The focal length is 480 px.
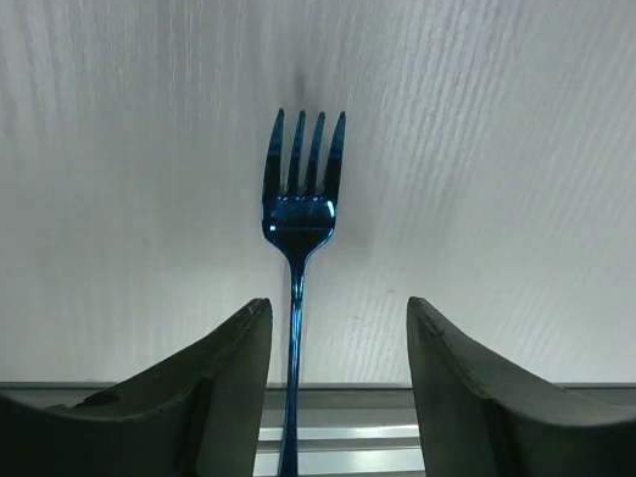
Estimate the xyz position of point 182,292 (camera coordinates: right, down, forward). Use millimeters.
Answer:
(-47, 19, 167)

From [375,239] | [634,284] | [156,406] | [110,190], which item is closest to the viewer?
[156,406]

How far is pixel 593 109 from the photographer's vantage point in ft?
0.469

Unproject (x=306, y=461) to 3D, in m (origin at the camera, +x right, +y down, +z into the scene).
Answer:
(-0.006, 0.111, 0.233)

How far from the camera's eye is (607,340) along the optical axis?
0.688 feet

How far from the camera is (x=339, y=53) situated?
0.127 m

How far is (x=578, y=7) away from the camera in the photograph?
126 millimetres

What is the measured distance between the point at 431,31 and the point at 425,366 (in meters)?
0.086

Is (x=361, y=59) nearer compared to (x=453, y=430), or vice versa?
(x=453, y=430)

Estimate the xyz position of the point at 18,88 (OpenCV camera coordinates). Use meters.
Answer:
(-0.076, -0.038, 0.123)

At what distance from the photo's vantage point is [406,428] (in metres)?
0.228

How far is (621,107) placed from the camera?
14.4cm

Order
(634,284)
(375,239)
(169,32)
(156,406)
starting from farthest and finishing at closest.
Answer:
(634,284)
(375,239)
(169,32)
(156,406)

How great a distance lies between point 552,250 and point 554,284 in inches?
0.73

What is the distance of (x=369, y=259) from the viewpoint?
16.7 centimetres

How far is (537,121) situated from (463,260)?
0.178 feet

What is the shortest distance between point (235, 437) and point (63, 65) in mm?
100

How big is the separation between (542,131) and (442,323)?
7.3 centimetres

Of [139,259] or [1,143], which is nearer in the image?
[1,143]

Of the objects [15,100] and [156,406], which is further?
[15,100]

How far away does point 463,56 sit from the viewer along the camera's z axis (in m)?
0.130

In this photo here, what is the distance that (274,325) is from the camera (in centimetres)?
18.1

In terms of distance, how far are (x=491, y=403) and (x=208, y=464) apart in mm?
48
